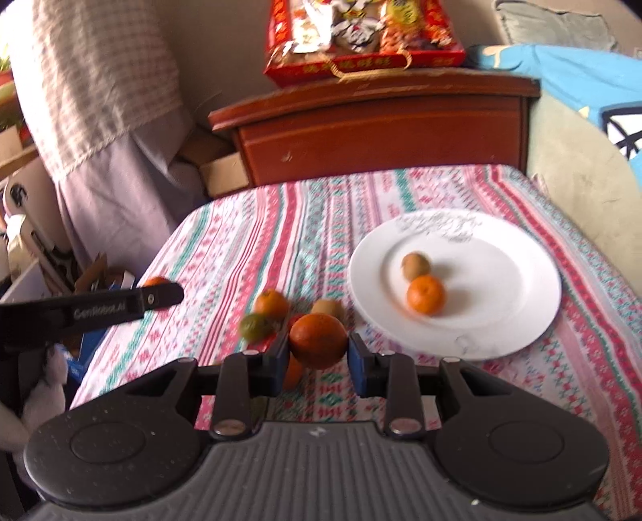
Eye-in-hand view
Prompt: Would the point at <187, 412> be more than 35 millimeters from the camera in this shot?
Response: yes

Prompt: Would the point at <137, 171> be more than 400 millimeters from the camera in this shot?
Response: yes

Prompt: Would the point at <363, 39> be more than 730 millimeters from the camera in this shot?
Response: no

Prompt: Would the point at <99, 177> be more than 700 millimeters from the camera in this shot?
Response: no

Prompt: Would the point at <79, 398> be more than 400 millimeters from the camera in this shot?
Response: no

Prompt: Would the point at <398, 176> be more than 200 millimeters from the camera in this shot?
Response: yes

